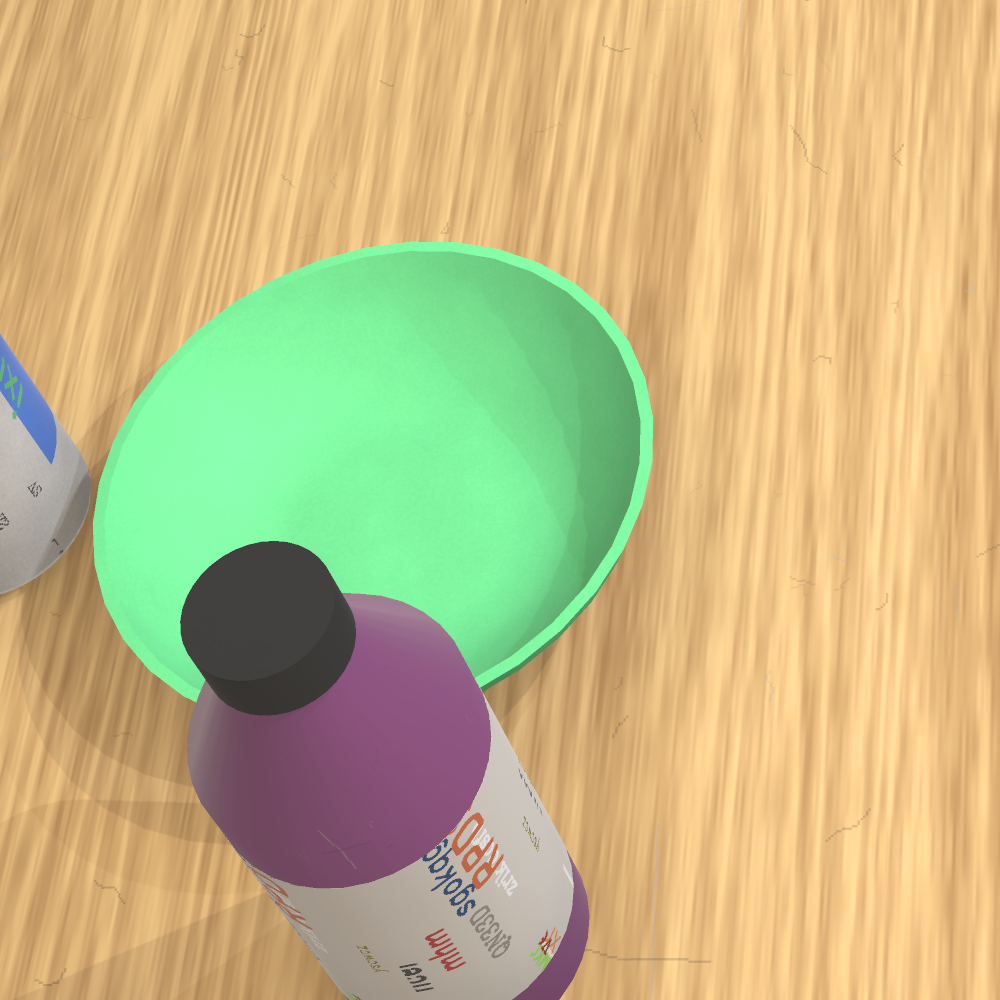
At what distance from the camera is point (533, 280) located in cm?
68.9

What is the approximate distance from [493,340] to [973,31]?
154 millimetres

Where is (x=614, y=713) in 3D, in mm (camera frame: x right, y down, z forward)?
(26, 49, 649)

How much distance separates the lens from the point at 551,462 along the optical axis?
0.686 m

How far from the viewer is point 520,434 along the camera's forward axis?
695 millimetres

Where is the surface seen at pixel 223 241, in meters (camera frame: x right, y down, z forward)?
(-0.075, -0.070, 0.764)

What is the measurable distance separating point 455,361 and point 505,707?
9.7 centimetres

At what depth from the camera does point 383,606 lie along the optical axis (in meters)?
0.548

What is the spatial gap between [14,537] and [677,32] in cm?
22.6

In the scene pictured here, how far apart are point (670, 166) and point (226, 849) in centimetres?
21.6

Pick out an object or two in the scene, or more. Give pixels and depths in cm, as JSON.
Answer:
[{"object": "bottle", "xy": [374, 788], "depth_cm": 53.0}]

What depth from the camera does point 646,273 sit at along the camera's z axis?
71.9cm

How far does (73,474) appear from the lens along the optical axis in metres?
0.711

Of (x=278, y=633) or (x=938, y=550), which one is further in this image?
(x=938, y=550)

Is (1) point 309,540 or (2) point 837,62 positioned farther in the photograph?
(2) point 837,62

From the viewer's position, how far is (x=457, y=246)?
698 mm

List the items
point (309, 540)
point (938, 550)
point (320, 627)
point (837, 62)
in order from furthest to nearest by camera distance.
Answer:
point (837, 62)
point (309, 540)
point (938, 550)
point (320, 627)

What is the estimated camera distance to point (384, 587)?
0.681 meters
